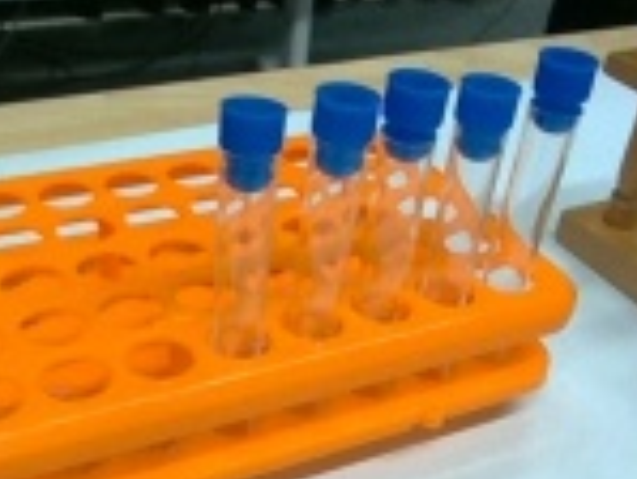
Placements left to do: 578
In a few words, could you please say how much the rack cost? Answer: Can't tell from the photo.
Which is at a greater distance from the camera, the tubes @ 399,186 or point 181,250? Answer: point 181,250
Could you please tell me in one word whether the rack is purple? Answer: Orange.
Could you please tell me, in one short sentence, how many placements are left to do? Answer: There are 578 placements left to do.
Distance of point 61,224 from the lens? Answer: 291 mm
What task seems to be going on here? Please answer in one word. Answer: Racking.
